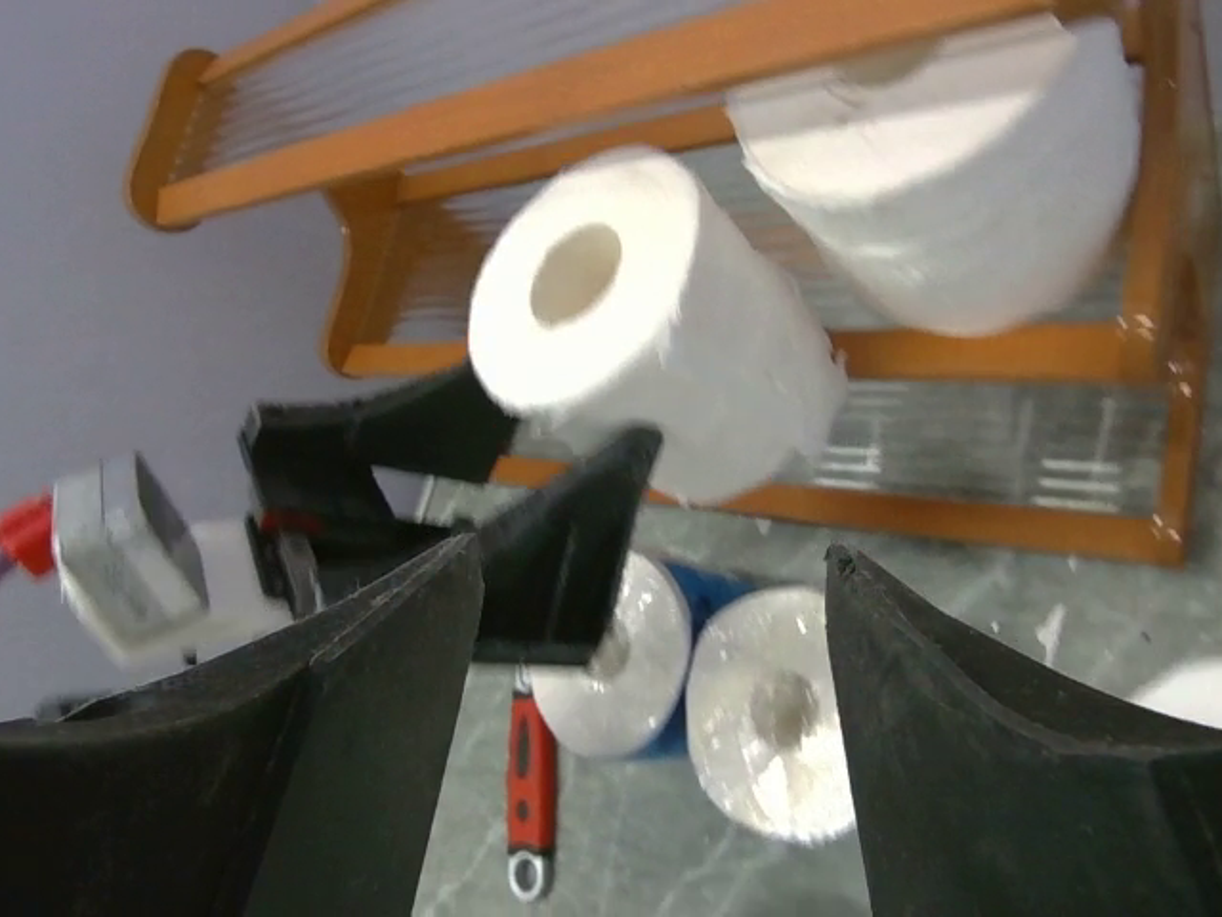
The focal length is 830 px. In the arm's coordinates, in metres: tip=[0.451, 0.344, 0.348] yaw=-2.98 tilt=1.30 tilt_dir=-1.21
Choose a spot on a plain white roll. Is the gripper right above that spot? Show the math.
Plain white roll: at (762, 702)
Spot straight below the gripper: (1076, 693)
Error right in the picture ≈ -0.111 m
Error up in the picture ≈ -0.005 m
Picture right, in the arm's axes = (cos(yaw), sin(yaw)) = (cos(-2.98), sin(-2.98)) = (-0.987, -0.161)
Picture up, in the arm's axes = (-sin(yaw), cos(yaw)) = (0.161, -0.987)
Move = error right * picture right + error up * picture up = -0.111 * (-0.987, -0.161) + (-0.005) * (0.161, -0.987) = (0.109, 0.023) m
New position = tip + move = (0.451, 0.344) + (0.109, 0.023) = (0.560, 0.367) m
Distance to move = sqrt(0.109^2 + 0.023^2) = 0.111 m
Lined up (within 0.02 m)? 0.111 >= 0.02, so no
